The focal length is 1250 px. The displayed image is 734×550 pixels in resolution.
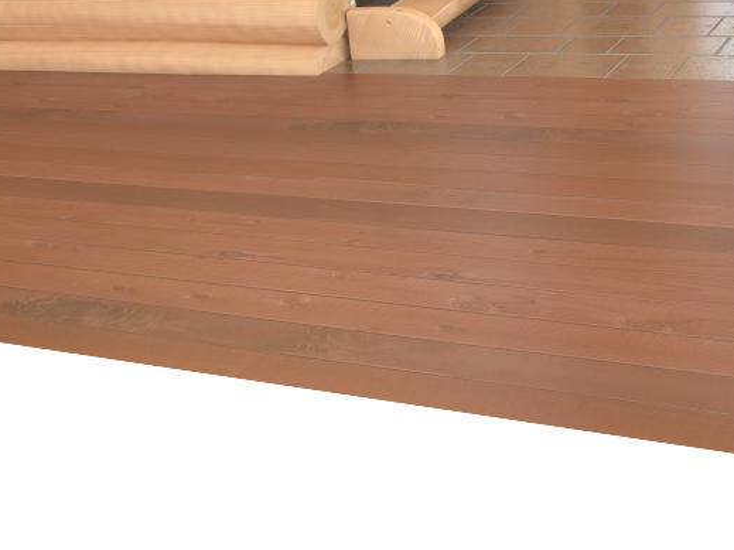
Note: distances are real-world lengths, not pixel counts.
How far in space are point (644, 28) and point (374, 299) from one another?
3462mm

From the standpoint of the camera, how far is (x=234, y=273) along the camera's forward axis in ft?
13.7

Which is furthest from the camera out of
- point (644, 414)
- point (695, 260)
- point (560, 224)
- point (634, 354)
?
point (560, 224)

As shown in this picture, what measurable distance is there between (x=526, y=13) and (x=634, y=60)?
1.38 m

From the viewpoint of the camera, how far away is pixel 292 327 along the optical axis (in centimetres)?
374

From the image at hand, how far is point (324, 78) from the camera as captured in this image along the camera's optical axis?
6.42 metres

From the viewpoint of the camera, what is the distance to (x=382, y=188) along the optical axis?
4.77 m

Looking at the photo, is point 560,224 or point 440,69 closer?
point 560,224

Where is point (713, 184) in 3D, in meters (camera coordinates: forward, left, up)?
(4.43, -1.23, 0.32)

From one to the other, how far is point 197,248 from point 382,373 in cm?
124

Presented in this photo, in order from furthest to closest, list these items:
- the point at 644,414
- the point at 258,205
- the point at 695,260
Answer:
the point at 258,205 > the point at 695,260 > the point at 644,414

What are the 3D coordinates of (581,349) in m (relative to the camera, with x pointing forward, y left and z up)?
(3.41, -0.58, -0.20)

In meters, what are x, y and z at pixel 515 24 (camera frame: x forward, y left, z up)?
(7.09, -0.85, 1.43)

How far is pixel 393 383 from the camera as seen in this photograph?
3.35 metres

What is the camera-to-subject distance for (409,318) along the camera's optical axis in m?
3.70

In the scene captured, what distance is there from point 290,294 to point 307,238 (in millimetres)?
470

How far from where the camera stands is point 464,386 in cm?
330

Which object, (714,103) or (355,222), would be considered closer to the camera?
(355,222)

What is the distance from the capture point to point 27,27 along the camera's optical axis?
24.0ft

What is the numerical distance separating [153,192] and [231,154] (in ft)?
1.60

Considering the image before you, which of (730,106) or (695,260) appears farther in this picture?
(730,106)

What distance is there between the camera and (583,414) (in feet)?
10.2

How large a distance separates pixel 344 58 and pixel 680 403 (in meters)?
4.04
